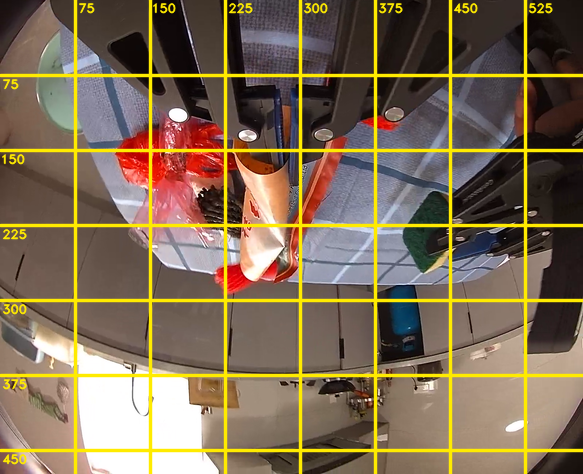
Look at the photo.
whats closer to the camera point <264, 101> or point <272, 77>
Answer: point <264, 101>
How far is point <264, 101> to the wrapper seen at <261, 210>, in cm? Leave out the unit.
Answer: 8.0
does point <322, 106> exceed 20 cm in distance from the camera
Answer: no
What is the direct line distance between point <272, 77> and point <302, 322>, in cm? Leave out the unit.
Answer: 139.3
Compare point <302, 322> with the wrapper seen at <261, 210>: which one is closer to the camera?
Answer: wrapper seen at <261, 210>
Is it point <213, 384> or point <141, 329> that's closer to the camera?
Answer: point <141, 329>
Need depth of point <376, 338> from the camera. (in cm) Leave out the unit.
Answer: 166.4
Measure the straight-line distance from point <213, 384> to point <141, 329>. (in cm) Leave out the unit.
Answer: 71.4
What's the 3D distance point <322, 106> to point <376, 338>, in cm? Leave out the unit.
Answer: 197.3
